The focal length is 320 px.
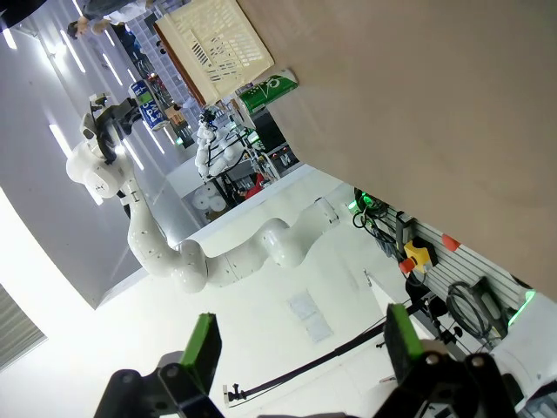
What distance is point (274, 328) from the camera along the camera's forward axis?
7.617 feet

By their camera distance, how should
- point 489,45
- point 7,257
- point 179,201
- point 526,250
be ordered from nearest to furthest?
1. point 489,45
2. point 526,250
3. point 7,257
4. point 179,201

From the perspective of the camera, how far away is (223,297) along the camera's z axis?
2146 mm

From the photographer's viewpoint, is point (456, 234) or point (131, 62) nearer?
point (456, 234)

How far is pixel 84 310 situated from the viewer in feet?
6.27

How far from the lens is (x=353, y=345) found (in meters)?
0.74

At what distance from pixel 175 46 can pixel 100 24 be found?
9.925ft

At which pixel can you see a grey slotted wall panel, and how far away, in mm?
(474,262), 608 mm

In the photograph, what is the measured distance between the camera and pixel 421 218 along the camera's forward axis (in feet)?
1.62

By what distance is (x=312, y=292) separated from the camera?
7.468 ft

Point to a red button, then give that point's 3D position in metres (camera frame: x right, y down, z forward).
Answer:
(406, 266), at (0.367, 0.142, 0.832)

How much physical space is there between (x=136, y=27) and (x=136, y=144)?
347.3 centimetres

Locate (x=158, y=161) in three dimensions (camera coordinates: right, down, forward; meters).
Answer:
(-2.360, -1.080, 5.846)

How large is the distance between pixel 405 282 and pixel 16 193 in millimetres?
2498

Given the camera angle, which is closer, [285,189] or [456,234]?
[456,234]

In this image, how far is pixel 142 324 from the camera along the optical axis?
2.00 metres

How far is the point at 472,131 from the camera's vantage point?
26.8cm

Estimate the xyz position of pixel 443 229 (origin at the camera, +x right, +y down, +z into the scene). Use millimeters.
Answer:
(258, 21, 443)

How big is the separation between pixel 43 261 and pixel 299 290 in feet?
6.22
